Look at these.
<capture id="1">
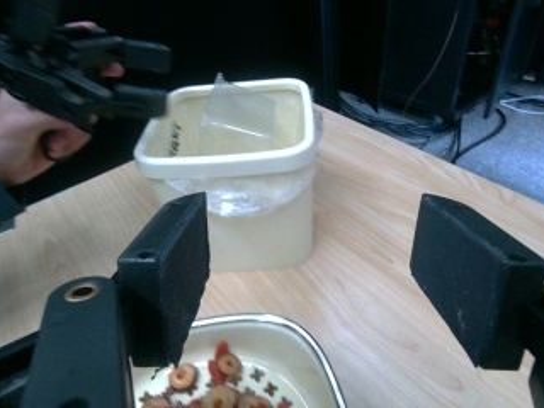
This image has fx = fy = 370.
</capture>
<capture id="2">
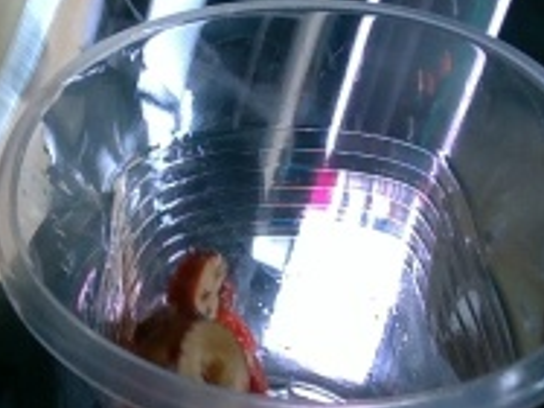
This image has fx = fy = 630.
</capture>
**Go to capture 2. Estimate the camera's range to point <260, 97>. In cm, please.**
14.3

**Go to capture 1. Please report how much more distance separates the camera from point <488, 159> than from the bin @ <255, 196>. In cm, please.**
115.0

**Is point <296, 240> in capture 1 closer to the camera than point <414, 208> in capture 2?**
no

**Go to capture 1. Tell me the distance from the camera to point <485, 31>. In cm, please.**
157.9

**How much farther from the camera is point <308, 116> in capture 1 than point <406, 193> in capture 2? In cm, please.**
19.0

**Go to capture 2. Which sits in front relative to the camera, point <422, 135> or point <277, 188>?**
point <422, 135>

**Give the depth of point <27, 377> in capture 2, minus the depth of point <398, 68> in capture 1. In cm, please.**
-145.5

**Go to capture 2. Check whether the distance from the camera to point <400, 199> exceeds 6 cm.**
yes

